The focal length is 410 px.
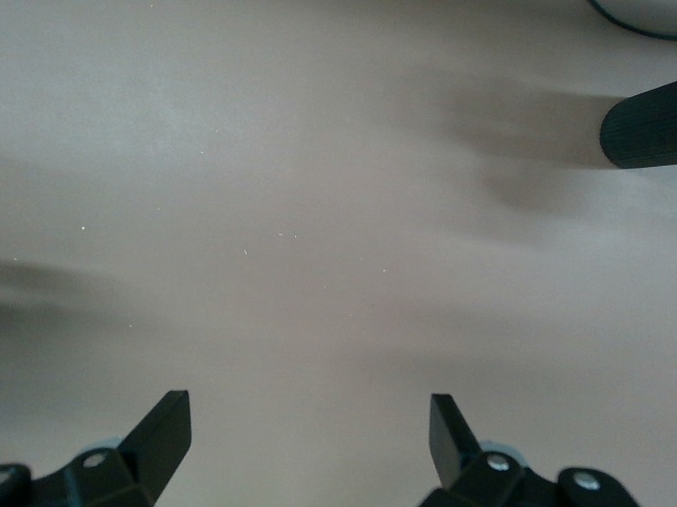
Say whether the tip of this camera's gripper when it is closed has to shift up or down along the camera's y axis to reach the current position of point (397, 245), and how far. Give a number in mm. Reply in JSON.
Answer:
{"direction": "up", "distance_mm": 73}

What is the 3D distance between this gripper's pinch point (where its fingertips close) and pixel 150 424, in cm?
6.2

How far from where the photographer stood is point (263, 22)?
521 millimetres

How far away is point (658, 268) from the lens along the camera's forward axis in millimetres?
588

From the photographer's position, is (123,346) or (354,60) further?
(123,346)

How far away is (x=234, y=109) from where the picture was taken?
0.535 m

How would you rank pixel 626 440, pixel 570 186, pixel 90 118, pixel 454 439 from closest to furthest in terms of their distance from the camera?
pixel 454 439 < pixel 90 118 < pixel 570 186 < pixel 626 440

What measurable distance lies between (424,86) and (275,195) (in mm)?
246

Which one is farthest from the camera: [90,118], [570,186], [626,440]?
[626,440]

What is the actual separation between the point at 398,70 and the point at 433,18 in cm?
7.9

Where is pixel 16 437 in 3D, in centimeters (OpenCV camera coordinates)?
(-47.1, 26.5, 58.9)

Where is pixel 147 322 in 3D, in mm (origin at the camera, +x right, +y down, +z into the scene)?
(-272, 95, 572)

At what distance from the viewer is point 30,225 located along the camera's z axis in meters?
0.547

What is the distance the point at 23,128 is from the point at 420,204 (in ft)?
1.746

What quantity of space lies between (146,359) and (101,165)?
0.275m

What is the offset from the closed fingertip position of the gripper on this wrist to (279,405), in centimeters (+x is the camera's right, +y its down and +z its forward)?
(-7.9, 16.0, 43.3)

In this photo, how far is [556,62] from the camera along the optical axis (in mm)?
541

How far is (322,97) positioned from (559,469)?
657 millimetres

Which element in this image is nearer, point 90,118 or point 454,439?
point 454,439

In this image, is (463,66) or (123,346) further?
(123,346)

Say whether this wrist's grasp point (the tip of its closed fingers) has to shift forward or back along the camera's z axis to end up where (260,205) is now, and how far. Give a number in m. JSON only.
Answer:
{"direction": "forward", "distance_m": 0.390}

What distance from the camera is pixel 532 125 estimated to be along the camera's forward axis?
1.811 feet

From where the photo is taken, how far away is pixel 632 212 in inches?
22.61

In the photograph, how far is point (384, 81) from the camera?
0.537 m

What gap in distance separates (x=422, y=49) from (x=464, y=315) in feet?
1.207

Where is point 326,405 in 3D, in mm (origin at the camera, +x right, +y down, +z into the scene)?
(-22, 220, 599)

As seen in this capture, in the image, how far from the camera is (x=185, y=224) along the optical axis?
554 mm
